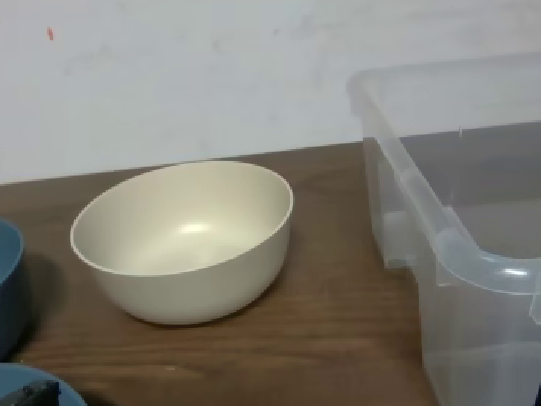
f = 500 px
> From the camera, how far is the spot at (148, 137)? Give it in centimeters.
59.5 cm
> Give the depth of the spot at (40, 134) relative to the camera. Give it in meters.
0.590 m
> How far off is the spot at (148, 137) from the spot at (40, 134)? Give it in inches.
4.9 in
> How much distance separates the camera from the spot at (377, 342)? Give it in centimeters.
31.6 cm
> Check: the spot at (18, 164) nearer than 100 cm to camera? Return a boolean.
true
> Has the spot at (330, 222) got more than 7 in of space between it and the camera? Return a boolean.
true
